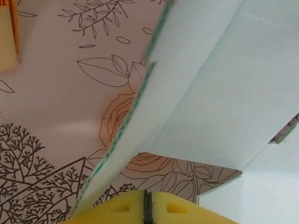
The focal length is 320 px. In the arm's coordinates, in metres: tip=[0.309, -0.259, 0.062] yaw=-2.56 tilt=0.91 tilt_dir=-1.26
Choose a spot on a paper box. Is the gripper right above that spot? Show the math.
Paper box: pixel (272, 48)
Spot straight below the gripper: (112, 215)
Offset right in the image ≈ 0.021 m
Offset up in the image ≈ 0.036 m
Image right, in the arm's axes = (cos(yaw), sin(yaw)) = (cos(-2.56), sin(-2.56)) = (-0.836, -0.549)
Image up, in the arm's axes = (-sin(yaw), cos(yaw)) = (0.549, -0.836)
Move = offset right · image right + offset up · image up = 0.021 · (-0.836, -0.549) + 0.036 · (0.549, -0.836) = (0.002, -0.042) m
Target = tip + move = (0.309, -0.259) + (0.002, -0.042) = (0.311, -0.301) m
Length of the move = √(0.002² + (-0.042)²) = 0.042 m
Lined up (within 0.02 m)? 0.042 ≥ 0.02, so no
